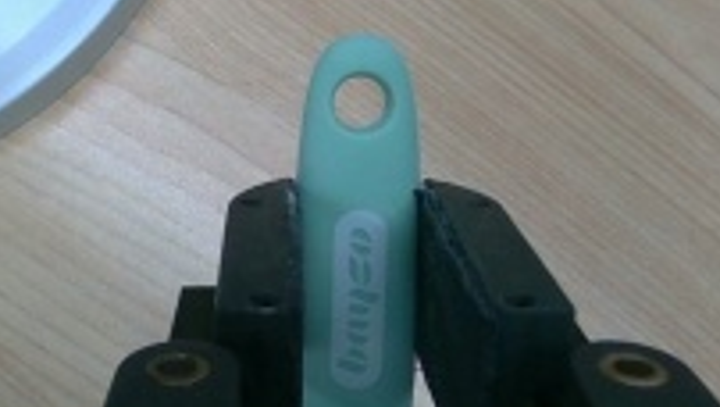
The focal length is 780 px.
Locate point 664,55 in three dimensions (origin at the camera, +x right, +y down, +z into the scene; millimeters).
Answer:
(82, -40, 217)

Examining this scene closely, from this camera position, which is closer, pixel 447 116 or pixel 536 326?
pixel 536 326

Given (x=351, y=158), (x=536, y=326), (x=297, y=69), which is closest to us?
(x=536, y=326)

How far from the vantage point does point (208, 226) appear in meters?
0.190

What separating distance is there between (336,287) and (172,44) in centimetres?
12.7

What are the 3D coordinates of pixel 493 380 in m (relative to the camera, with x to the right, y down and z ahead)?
(0.013, 0.017, 0.076)

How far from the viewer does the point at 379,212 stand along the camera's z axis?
0.097m

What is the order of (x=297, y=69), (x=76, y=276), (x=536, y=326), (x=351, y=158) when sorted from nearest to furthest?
1. (x=536, y=326)
2. (x=351, y=158)
3. (x=76, y=276)
4. (x=297, y=69)

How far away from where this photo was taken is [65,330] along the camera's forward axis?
0.179m

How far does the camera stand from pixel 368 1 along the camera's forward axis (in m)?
0.212

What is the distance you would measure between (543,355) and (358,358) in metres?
0.029

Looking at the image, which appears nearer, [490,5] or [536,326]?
[536,326]

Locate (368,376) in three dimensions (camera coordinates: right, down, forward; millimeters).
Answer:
(1, 22, 98)

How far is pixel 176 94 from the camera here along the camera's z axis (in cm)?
19.9

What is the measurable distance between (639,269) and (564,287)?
0.020m

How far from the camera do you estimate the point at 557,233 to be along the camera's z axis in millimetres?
199

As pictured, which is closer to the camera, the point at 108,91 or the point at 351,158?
the point at 351,158

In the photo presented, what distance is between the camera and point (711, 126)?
21.3 centimetres

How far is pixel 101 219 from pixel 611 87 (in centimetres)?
13.7

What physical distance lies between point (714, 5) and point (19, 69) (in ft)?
0.616

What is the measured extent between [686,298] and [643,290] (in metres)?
0.011

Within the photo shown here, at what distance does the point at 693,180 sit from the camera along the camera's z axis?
208mm

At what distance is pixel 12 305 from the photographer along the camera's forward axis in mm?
179
